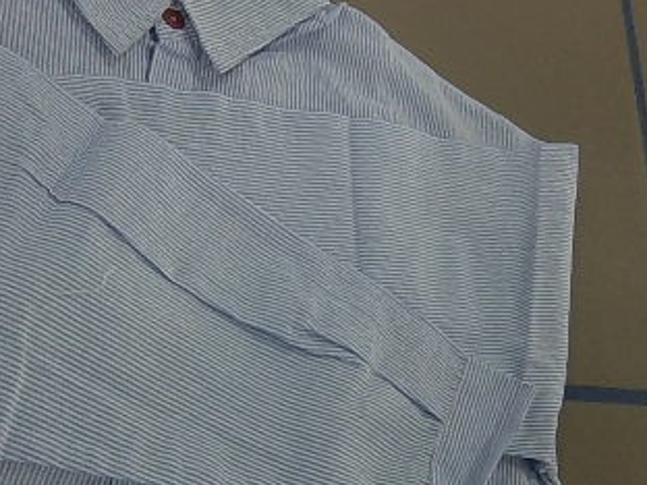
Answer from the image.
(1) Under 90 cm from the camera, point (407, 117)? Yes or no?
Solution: Yes.
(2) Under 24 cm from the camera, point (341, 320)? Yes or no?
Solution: No.
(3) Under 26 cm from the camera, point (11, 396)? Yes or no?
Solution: No.
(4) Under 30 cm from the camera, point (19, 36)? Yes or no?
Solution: No.
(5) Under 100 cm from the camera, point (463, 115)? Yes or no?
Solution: Yes.
